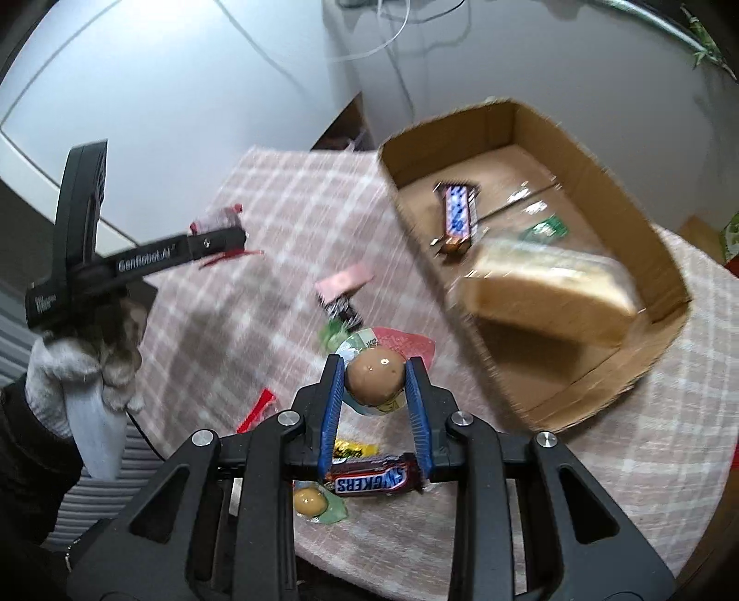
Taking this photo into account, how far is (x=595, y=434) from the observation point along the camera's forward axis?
14.8 centimetres

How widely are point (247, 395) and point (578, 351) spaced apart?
0.955 ft

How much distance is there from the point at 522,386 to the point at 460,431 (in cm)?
14.2

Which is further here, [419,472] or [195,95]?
[195,95]

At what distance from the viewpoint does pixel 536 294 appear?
135 millimetres

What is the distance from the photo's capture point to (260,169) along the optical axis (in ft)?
1.22

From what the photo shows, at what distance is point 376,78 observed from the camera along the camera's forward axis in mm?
570

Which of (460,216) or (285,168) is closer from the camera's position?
(460,216)

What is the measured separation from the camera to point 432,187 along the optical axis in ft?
0.87

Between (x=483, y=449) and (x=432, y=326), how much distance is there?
0.533 ft

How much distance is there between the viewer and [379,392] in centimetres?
11.3

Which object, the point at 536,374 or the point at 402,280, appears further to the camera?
the point at 402,280

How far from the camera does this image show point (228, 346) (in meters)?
0.27

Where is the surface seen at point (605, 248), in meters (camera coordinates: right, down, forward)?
(0.213, -0.040, 0.192)

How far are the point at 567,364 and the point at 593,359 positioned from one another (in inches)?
0.97

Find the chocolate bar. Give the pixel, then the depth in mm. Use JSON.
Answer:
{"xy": [373, 481], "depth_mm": 165}

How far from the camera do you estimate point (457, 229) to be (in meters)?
0.21

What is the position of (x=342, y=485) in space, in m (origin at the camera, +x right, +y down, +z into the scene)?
(-0.021, 0.138, 0.170)
